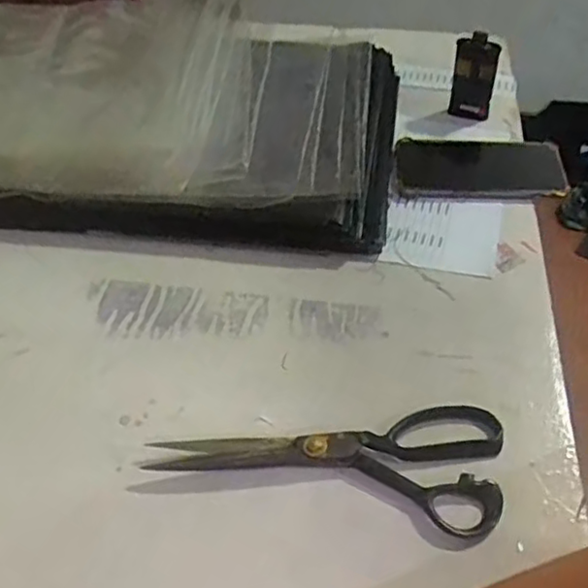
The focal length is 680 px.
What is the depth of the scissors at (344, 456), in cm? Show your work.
Edges: (147, 445), (497, 519)
Real size parallel to the image plane ≈ 25.3 cm
Apparent size = √((497 - 147)² + (519 - 445)²) = 358 px
Distance = focal length · real size / apparent size = 680 · 25.3 / 358 = 48.1 cm
